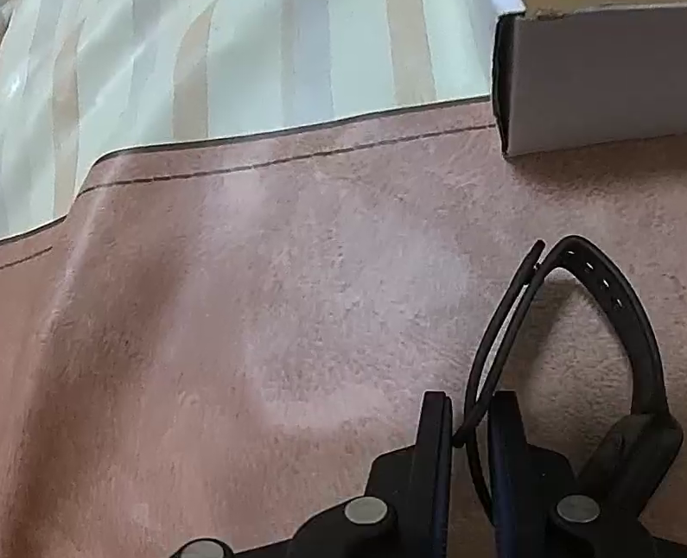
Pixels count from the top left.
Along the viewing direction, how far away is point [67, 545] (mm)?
I'd say 171 millimeters.

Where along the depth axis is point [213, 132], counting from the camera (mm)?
Approximately 184 millimeters.

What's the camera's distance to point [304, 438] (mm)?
Maybe 157 millimeters.

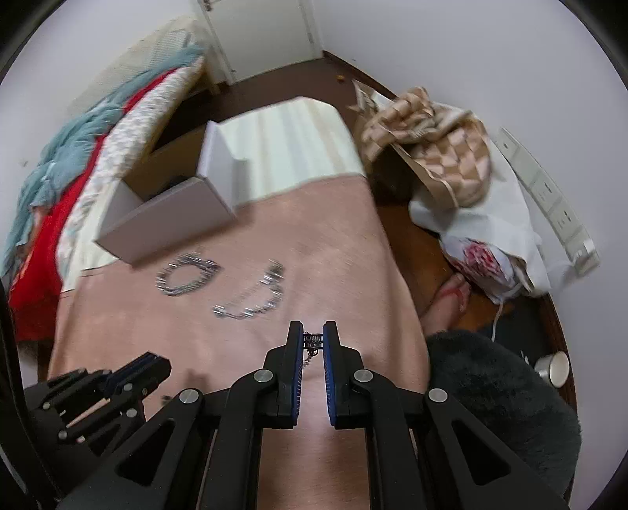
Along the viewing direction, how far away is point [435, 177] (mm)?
I'd say 489 millimeters.

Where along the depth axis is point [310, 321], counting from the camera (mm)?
Approximately 187 millimeters.

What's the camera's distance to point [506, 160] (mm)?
Maybe 468 millimeters.

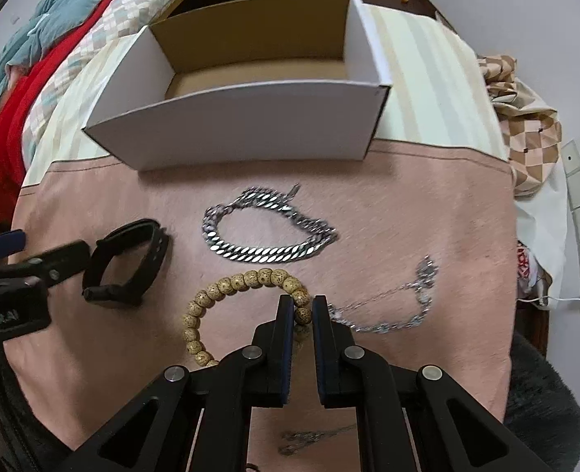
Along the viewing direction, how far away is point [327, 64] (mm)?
I'd say 181 millimeters.

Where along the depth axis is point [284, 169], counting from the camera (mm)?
Approximately 163 millimeters.

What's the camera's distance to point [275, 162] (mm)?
Maybe 165 millimeters.

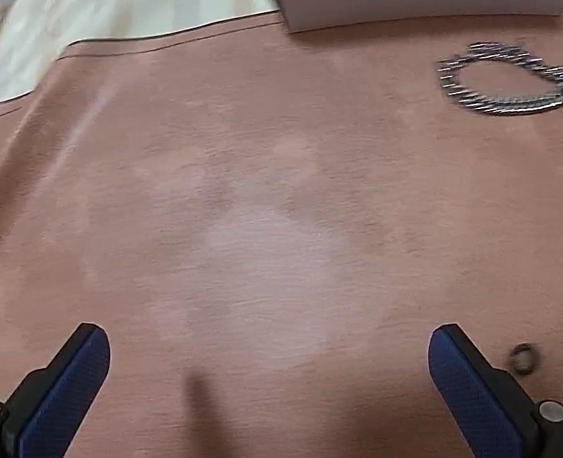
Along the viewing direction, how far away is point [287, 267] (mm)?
I'd say 163 millimeters.

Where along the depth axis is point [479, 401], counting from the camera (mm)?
Approximately 80 millimeters.

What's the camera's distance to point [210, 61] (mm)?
Maybe 204 millimeters.

